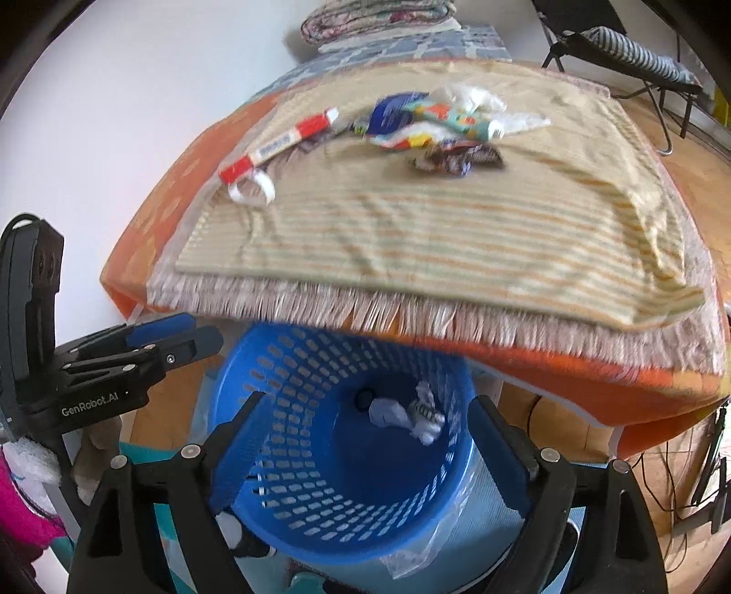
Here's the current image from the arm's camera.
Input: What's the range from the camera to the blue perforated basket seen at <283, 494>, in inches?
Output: Maybe 10.2 inches.
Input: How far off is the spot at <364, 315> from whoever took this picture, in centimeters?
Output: 18.1 centimeters from the camera.
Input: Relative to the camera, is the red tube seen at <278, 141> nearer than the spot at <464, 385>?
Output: no
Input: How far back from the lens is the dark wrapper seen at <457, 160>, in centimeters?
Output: 18.3 centimeters from the camera.
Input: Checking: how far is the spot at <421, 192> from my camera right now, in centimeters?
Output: Somewhere near 20.4 centimeters.
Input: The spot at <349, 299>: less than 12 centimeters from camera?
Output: no
